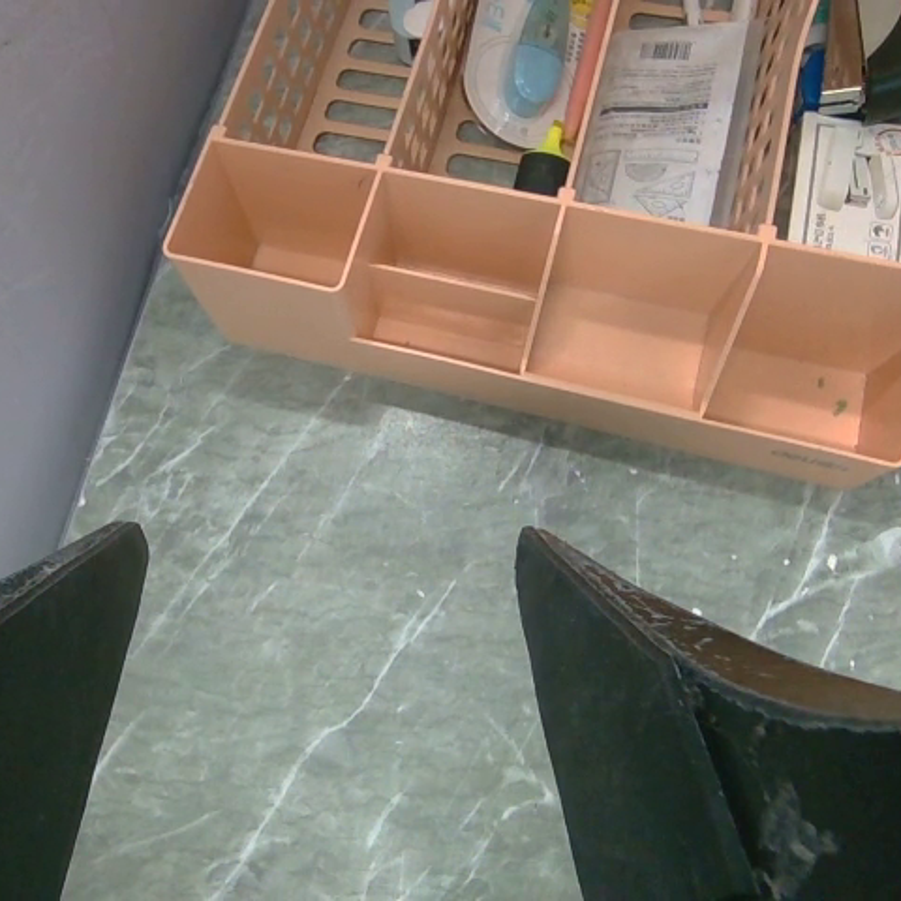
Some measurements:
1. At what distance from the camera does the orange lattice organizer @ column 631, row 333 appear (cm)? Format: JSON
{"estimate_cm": 34.7}
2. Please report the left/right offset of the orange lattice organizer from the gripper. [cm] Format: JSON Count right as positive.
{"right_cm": 12.7}
